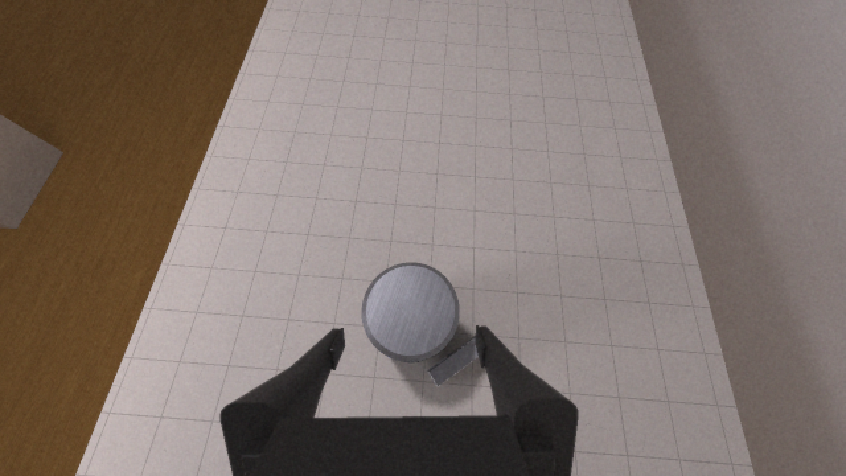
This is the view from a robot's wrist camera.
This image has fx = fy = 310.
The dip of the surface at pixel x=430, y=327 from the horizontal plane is 0°.
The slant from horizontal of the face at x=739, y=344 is 90°.
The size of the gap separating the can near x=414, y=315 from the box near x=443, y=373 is 9 millimeters.
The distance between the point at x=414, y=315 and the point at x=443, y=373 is 85 millimeters.
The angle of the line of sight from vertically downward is 22°.
